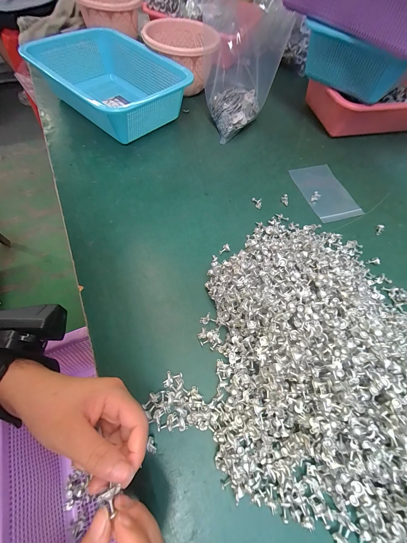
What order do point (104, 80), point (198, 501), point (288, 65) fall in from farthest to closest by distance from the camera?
point (288, 65), point (104, 80), point (198, 501)

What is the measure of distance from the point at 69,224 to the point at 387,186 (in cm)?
52.8

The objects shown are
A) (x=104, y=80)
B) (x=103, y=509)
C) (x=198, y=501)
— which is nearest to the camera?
(x=103, y=509)

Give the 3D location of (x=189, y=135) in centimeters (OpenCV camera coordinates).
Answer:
(-2.7, -26.2, 42.8)

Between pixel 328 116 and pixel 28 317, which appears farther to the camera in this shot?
pixel 328 116

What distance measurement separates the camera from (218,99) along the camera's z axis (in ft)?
1.358

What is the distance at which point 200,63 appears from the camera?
1.355 ft

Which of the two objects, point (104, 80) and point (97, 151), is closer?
point (97, 151)

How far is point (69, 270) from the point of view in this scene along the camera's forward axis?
1040 mm

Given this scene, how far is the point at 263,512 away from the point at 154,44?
24.23 inches

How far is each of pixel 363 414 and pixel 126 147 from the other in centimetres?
46.8

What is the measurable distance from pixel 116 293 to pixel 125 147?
267 mm

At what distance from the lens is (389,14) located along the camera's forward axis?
27.7 cm

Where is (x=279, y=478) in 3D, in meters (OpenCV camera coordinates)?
(0.066, 0.177, 0.192)

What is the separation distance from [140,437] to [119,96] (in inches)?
21.46

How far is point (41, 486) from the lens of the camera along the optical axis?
0.828 feet

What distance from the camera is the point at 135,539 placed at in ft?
0.424

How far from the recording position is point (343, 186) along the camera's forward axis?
39.6 centimetres

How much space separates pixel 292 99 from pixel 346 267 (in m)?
0.469

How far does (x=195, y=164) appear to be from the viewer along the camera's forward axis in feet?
1.256

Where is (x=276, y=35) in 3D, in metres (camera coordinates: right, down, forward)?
(0.181, -0.584, 0.552)

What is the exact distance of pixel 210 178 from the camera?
0.374m

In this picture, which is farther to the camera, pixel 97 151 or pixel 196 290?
pixel 97 151
